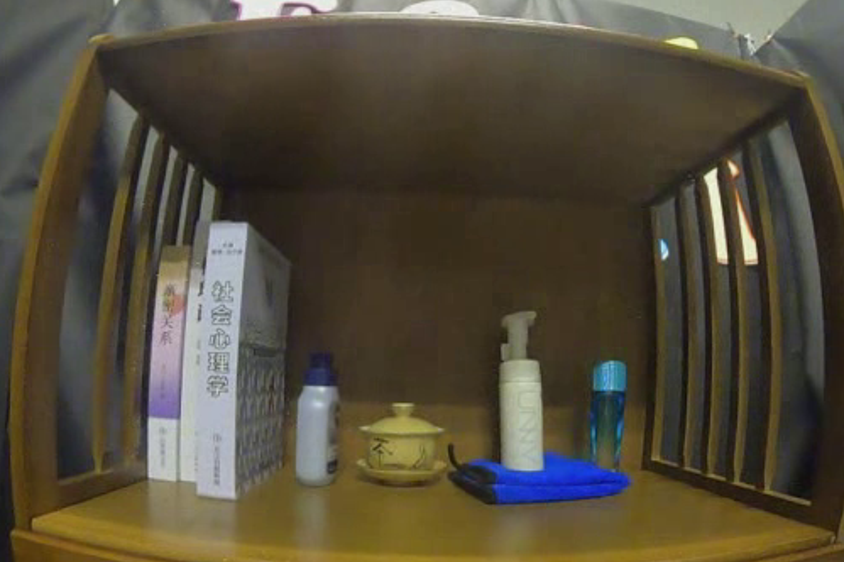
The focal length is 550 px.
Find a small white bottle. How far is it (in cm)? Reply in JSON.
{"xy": [317, 422], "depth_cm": 49.5}
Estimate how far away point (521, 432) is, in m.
0.530
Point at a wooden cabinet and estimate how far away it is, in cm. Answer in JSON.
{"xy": [423, 535], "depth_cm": 35.3}
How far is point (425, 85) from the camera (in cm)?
38.2
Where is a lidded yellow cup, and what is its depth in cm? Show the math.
Location: (401, 444)
Edge pixels: (364, 443), (449, 443)
Size in the image = 449 - 364 = 85 px
Physical size ≈ 8.1 cm
Depth = focal length * physical size / size in the image = 550 * 8.1 / 85 = 52.4 cm
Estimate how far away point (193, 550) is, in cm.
29.6
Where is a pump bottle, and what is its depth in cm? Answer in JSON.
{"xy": [520, 398], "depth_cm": 53.6}
